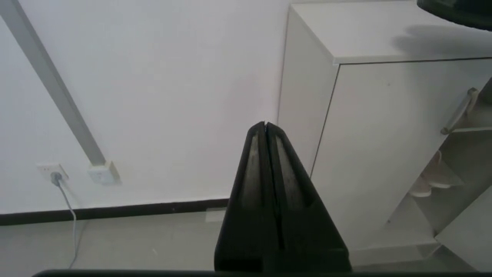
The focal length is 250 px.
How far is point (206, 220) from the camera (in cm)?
110.8
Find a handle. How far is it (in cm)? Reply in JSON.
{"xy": [467, 105], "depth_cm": 44.1}
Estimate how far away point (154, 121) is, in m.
0.797
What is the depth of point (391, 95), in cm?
41.3
